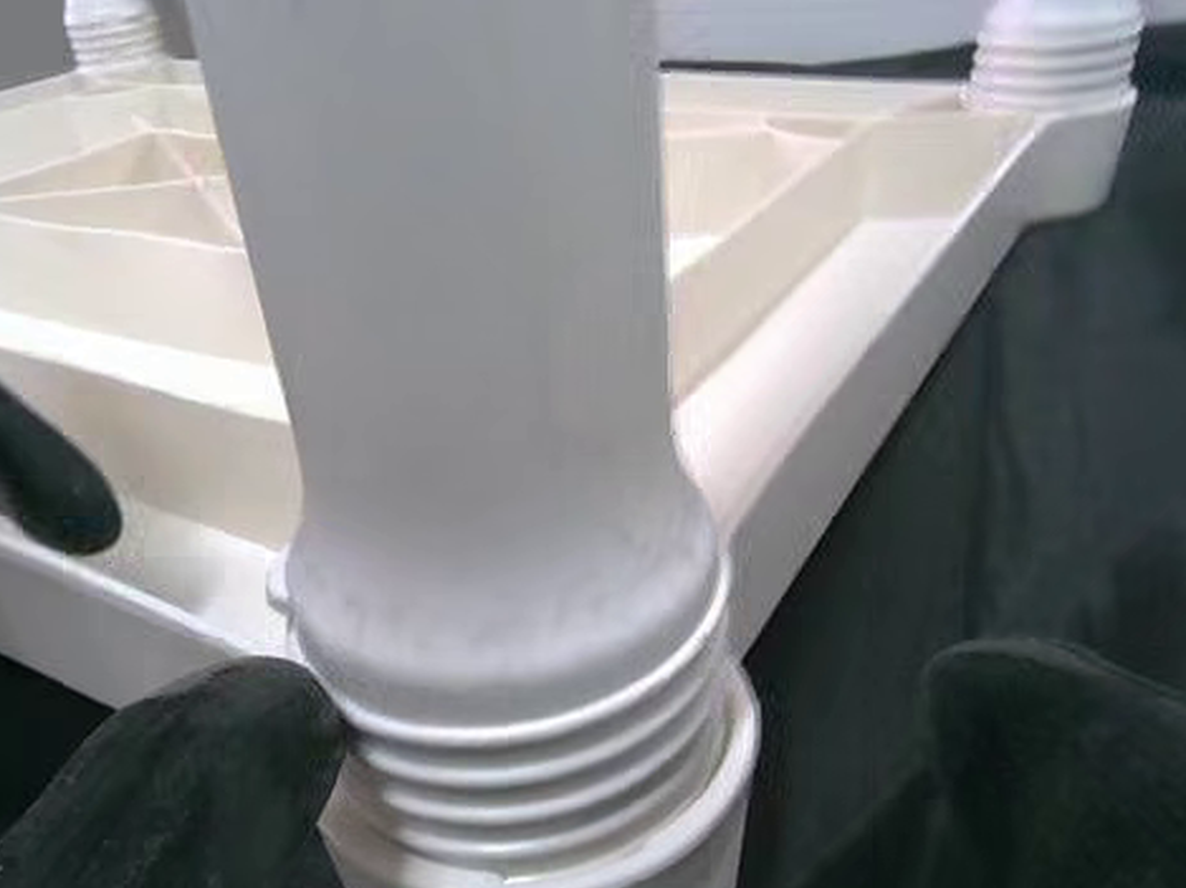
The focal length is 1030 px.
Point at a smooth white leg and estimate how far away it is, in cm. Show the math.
Location: (507, 578)
Opposite edges: (302, 529), (683, 474)
Apparent span = sqrt((683 - 302)^2 + (529 - 474)^2) = 385 px
True span: about 3.4 cm
Distance from the camera = focal length * true span / apparent span = 1030 * 3.4 / 385 = 9.1 cm
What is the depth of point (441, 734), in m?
0.090
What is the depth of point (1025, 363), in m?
0.259
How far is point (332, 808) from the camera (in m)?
0.104
